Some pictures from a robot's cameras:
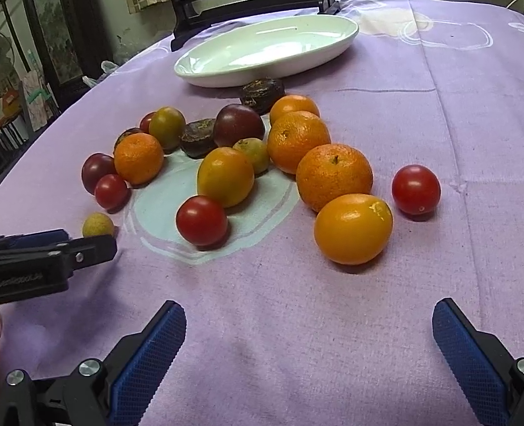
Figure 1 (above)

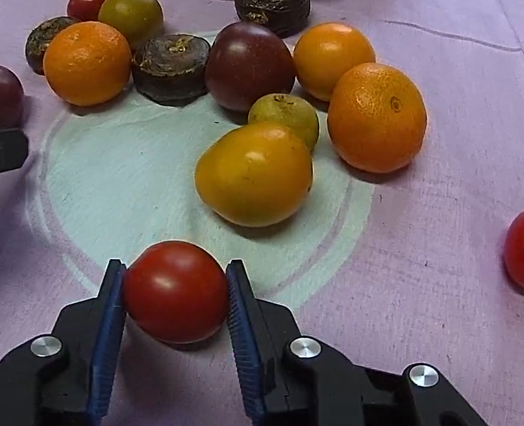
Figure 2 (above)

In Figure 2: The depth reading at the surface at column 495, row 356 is 12.1 centimetres.
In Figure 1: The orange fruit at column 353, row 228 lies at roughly 13.6 centimetres from the camera.
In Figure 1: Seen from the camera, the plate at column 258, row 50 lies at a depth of 42.6 centimetres.
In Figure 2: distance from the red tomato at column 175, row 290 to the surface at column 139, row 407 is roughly 4.7 centimetres
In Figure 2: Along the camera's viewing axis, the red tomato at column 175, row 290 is 10.2 centimetres out.
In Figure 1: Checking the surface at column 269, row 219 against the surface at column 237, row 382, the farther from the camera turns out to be the surface at column 269, row 219.
